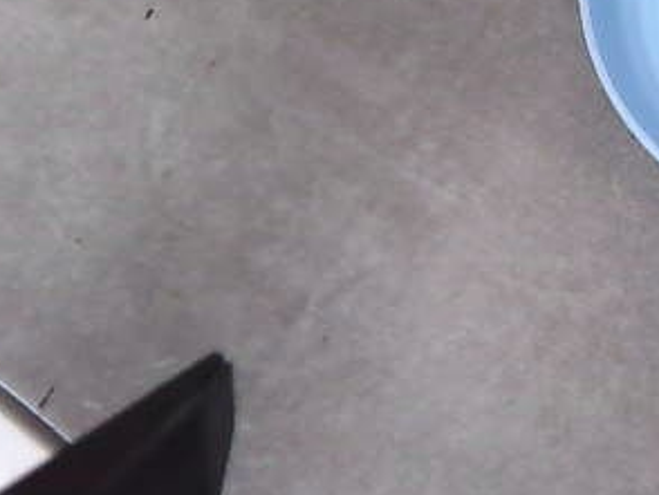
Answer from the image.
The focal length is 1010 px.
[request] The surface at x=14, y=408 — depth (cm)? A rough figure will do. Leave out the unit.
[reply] 41
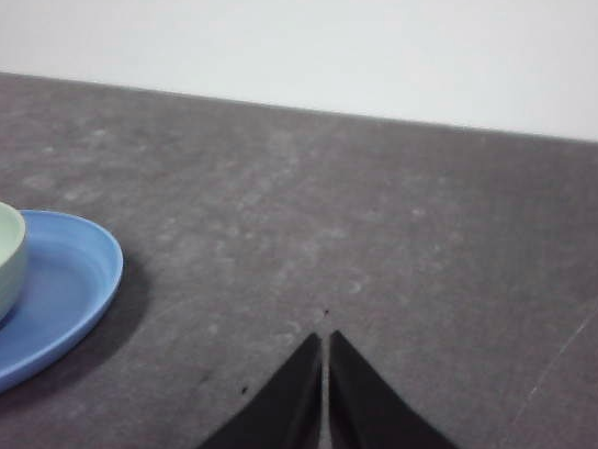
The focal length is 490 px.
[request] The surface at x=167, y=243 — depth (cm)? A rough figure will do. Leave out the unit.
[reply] 41
